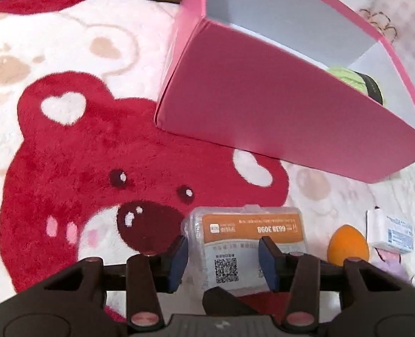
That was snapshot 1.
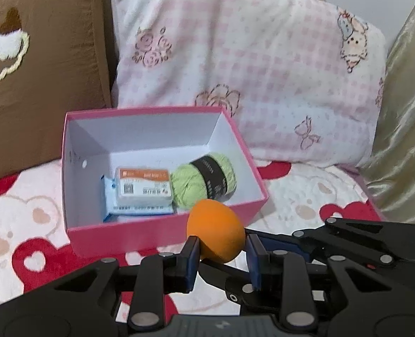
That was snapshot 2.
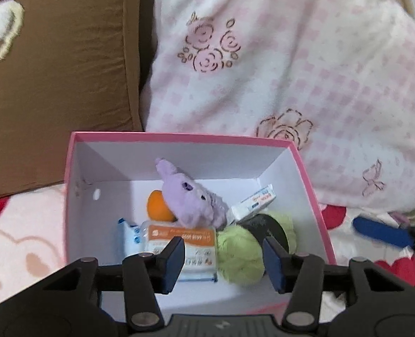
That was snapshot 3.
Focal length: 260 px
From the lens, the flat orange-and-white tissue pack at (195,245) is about 29.2cm away.
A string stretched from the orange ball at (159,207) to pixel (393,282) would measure 28.4cm.
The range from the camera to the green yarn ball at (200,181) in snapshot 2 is 41.4cm.
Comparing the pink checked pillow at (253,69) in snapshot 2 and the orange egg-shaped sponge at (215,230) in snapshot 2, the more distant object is the pink checked pillow.
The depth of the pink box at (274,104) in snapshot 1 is 17.6cm.
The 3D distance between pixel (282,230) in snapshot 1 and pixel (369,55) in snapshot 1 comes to 33.5cm.
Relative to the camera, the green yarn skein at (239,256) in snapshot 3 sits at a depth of 29.2cm.
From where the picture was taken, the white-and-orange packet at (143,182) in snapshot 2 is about 40.3cm away.
